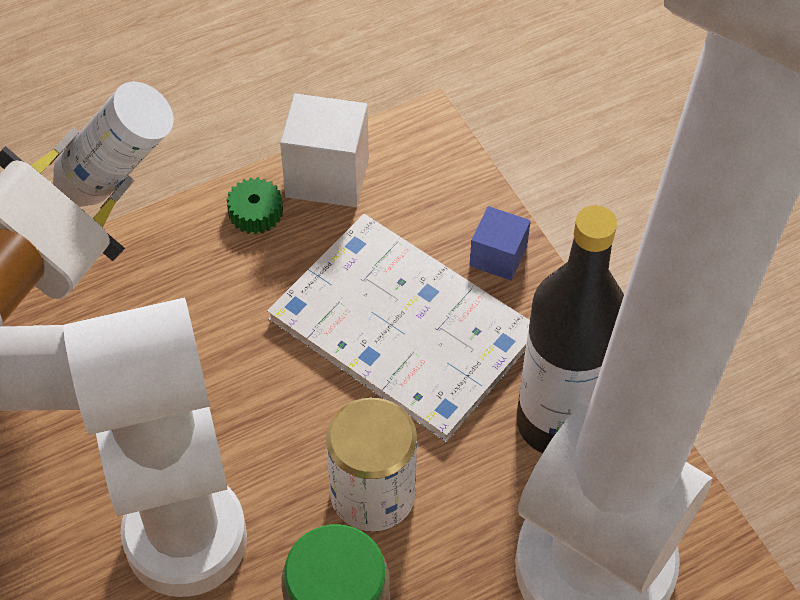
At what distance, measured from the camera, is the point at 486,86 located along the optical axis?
251.8 cm

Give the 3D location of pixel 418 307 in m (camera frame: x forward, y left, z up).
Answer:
(1.387, -0.017, -0.007)

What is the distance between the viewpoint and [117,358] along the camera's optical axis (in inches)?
39.39

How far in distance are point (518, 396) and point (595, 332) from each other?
0.691ft

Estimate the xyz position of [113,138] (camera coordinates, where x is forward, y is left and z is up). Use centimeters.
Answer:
(121.4, 23.4, 13.2)

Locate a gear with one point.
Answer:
(254, 205)

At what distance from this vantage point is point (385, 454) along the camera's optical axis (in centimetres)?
119.6

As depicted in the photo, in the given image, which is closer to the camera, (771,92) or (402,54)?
(771,92)

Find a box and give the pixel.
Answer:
(325, 150)

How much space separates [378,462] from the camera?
3.912 feet

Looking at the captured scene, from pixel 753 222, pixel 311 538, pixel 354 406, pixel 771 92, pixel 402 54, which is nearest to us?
pixel 771 92

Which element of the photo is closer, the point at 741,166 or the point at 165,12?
the point at 741,166

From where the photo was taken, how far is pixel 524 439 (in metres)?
1.327

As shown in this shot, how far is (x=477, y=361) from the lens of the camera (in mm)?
1355

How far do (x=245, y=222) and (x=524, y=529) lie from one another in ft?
1.366

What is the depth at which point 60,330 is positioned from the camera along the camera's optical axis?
1.041 m

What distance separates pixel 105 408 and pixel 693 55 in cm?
177.4

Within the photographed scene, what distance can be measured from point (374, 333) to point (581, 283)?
0.294 m

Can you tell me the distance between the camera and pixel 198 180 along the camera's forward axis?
2.406 m
